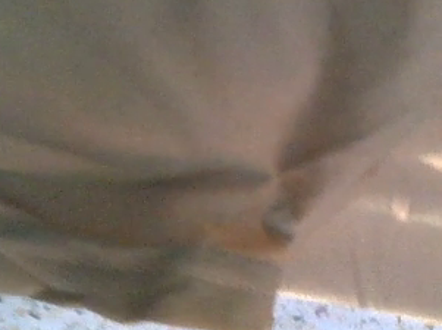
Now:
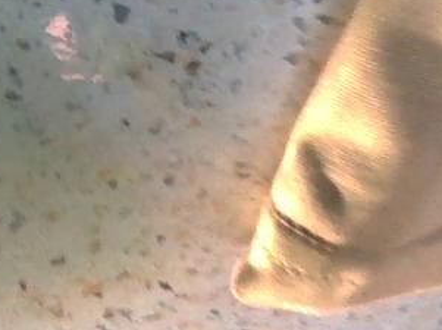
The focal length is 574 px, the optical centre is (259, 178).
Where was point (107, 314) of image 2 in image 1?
out of view
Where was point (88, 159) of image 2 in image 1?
out of view
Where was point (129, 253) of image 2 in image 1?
out of view
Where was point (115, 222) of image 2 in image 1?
out of view
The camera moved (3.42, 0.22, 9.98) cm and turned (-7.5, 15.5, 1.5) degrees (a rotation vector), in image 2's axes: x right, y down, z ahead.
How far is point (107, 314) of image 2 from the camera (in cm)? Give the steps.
Same point in image 1: out of view, so can't triangulate
Estimated depth ~ 11.0 cm
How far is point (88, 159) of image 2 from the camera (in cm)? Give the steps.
Same point in image 1: out of view, so can't triangulate
Estimated depth ~ 8.3 cm
